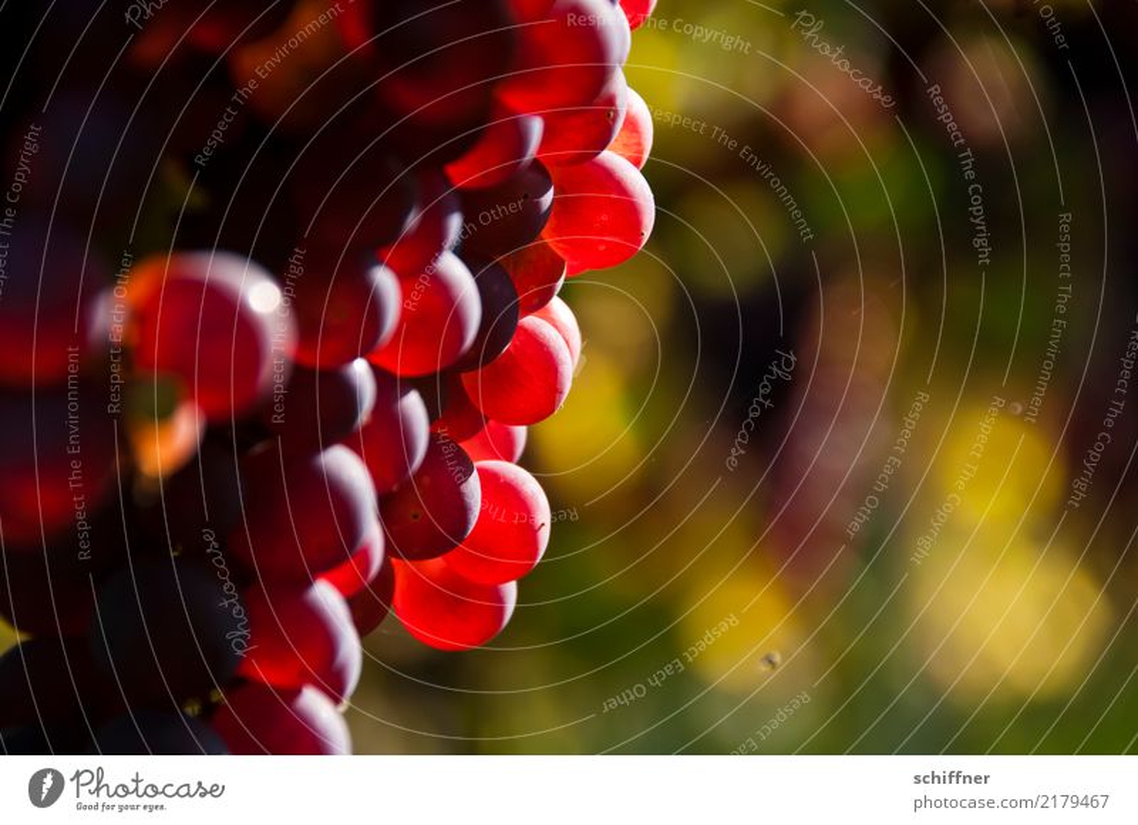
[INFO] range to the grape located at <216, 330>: 16.3 centimeters
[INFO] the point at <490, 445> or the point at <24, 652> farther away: the point at <490, 445>
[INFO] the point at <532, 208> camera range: 18.8 centimeters
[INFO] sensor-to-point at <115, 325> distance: 16.2 centimeters
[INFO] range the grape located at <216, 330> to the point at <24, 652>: 3.4 centimeters
